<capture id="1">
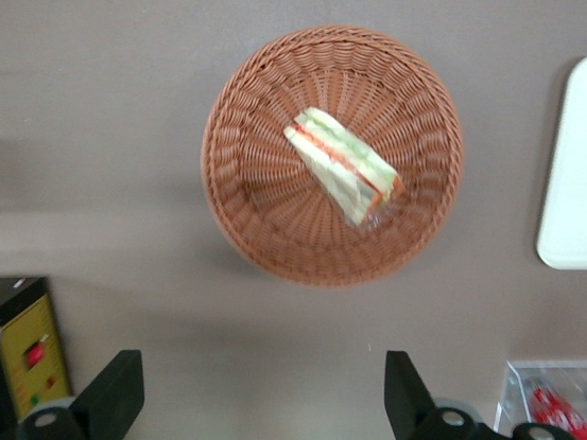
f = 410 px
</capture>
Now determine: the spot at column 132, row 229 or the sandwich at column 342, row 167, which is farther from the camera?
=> the spot at column 132, row 229
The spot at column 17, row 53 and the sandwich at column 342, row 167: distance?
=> roughly 40.6cm
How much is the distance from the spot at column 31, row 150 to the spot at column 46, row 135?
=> roughly 3.0cm
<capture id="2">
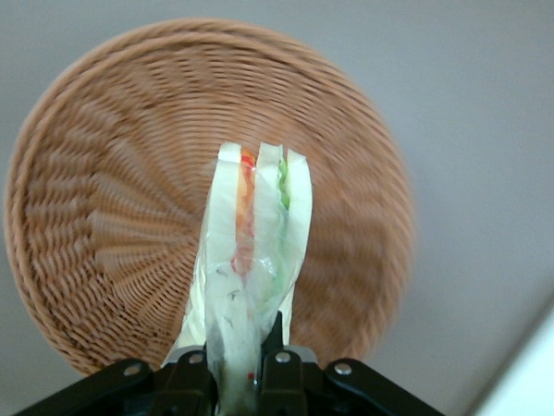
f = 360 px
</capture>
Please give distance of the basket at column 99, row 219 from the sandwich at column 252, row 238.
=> roughly 21.5cm
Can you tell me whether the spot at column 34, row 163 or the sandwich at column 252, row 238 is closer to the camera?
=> the sandwich at column 252, row 238
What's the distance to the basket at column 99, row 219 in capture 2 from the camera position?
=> roughly 30.5cm
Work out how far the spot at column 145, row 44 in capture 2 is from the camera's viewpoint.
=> roughly 24.4cm
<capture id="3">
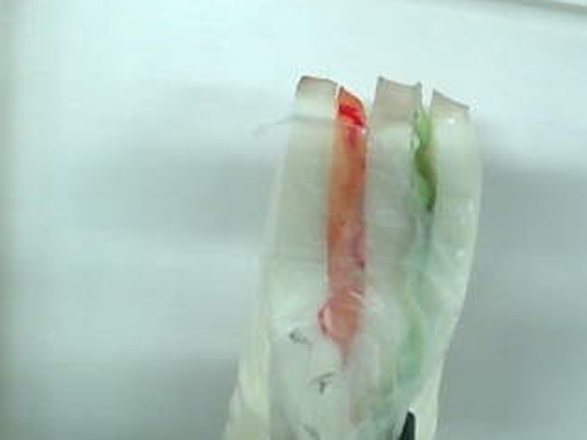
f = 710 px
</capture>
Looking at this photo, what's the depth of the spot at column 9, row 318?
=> roughly 26.8cm
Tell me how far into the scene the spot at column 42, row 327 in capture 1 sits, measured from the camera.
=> roughly 54.4cm
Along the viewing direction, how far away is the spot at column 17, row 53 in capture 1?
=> roughly 48.8cm
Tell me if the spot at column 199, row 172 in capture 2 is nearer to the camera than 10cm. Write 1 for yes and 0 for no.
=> 0
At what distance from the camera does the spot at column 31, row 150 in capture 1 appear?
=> roughly 51.9cm
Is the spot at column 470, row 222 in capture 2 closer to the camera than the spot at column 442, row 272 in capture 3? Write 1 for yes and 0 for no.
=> 0
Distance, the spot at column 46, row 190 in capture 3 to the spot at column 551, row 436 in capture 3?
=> roughly 20.9cm
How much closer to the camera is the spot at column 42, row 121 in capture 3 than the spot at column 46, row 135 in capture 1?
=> 26.0cm
